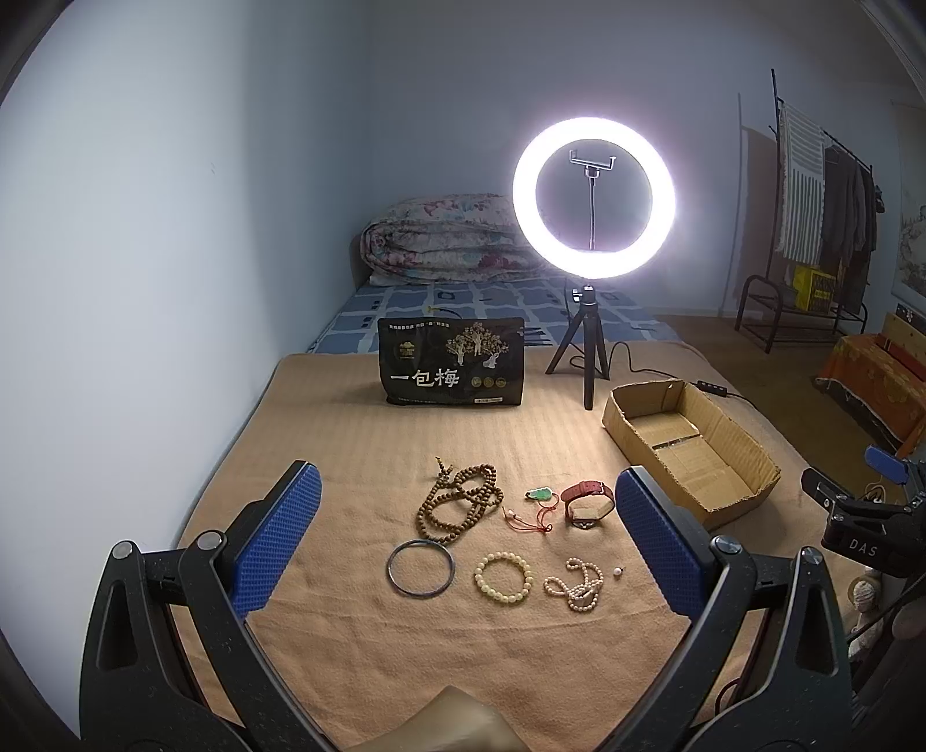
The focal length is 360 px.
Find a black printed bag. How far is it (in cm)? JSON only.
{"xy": [432, 361], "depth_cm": 57.4}
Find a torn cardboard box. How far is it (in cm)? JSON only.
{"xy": [712, 468], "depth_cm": 41.3}
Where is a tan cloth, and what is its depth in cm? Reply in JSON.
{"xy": [362, 653], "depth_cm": 23.5}
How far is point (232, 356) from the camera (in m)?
0.519
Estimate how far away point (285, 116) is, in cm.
59.3
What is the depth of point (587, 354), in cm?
58.5
